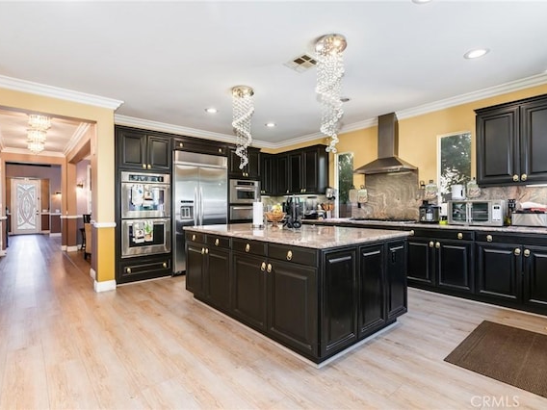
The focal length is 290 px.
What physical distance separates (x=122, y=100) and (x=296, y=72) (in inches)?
100

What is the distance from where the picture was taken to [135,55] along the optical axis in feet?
9.52

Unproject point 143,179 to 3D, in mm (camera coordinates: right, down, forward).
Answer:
(-2115, -415, 4776)

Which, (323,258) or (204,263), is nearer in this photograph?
(323,258)

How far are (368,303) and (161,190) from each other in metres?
3.77

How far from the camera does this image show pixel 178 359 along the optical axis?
232 centimetres

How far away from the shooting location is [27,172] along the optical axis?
11.2m

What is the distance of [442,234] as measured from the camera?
3.81m

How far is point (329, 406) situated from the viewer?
1782 millimetres

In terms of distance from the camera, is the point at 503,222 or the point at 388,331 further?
the point at 503,222

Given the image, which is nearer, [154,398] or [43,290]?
[154,398]

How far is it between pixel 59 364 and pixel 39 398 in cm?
42

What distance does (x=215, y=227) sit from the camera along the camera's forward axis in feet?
11.8

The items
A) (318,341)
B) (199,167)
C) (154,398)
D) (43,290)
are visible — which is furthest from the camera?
(199,167)

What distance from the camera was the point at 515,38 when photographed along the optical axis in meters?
2.69

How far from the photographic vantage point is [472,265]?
358cm

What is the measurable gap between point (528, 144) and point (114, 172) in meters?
5.38

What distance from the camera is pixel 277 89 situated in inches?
152

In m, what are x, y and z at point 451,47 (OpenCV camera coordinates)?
(1.70, -1.51, 2.83)

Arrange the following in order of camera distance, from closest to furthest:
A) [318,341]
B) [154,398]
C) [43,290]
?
[154,398]
[318,341]
[43,290]

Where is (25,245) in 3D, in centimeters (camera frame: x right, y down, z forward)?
(-738, 122, 867)

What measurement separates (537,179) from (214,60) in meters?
3.82

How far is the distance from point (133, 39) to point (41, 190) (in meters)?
12.7
